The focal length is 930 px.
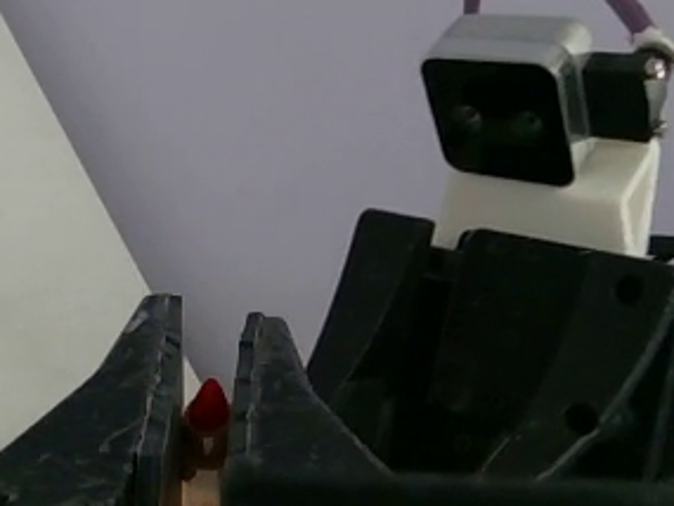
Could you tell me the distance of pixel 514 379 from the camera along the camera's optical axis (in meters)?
0.242

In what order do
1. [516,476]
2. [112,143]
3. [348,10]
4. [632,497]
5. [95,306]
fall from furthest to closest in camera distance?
1. [112,143]
2. [348,10]
3. [95,306]
4. [516,476]
5. [632,497]

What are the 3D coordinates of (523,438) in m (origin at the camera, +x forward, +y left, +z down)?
(0.208, -0.040, 0.040)

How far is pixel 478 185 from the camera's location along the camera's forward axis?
0.893ft

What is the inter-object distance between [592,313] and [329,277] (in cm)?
58.7

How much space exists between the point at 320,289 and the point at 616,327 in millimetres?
598

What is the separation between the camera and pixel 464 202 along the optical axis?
10.74 inches

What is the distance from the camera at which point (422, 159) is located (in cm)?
76.8

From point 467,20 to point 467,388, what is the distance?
102 mm

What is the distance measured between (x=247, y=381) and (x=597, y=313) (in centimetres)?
13.0

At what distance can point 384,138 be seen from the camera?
769mm

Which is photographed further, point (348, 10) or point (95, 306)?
point (348, 10)

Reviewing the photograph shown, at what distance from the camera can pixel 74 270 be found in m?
0.694

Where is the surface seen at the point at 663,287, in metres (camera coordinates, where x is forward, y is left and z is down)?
(0.216, -0.073, 0.008)

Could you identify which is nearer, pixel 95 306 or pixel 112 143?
pixel 95 306

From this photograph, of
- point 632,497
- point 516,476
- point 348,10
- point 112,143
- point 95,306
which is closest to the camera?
point 632,497

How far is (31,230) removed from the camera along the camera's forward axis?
66.6 centimetres

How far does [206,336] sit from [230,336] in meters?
0.022

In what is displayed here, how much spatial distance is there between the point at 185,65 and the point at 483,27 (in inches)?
22.29

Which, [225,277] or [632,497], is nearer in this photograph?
[632,497]

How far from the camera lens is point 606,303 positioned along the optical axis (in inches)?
8.65

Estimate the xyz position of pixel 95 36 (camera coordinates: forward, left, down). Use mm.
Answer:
(796, 212, -190)

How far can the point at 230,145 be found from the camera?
79.5 cm
